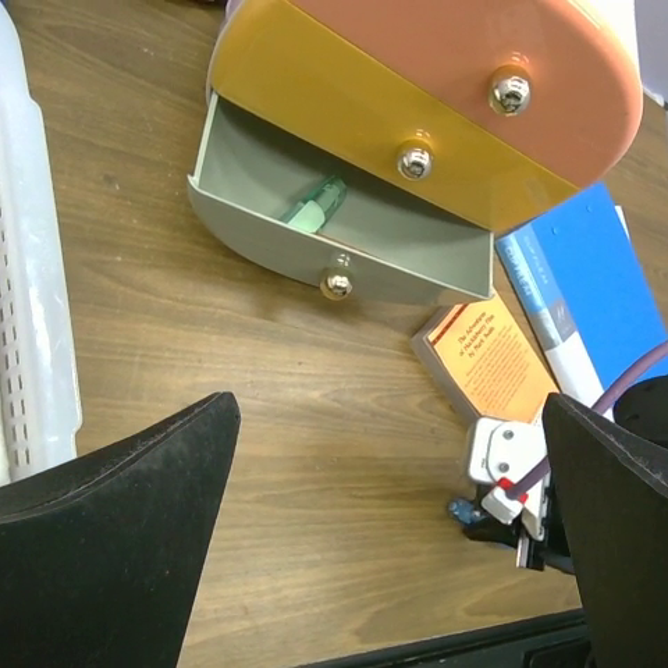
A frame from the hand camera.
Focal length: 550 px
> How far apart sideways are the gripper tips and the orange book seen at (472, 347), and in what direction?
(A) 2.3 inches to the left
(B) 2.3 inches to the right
B
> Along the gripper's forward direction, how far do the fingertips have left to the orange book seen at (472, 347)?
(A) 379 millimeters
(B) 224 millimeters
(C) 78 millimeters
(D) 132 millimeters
B
